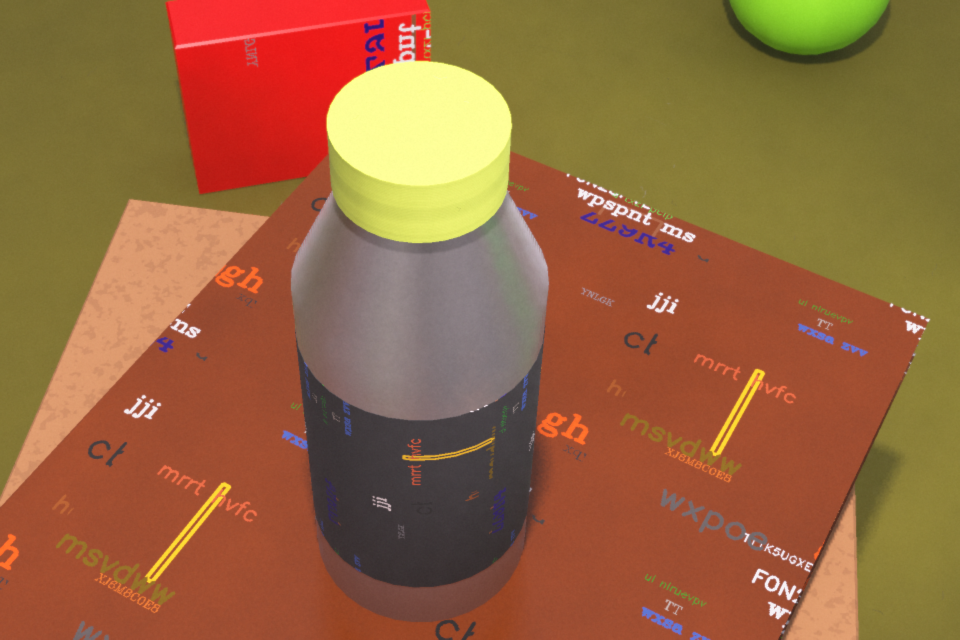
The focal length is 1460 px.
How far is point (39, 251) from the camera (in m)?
0.530
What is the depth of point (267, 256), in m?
0.384
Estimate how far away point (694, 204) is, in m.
0.554
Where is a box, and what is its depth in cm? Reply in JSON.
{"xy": [278, 77], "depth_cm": 51.8}
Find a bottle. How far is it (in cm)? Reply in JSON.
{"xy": [420, 345], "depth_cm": 24.8}
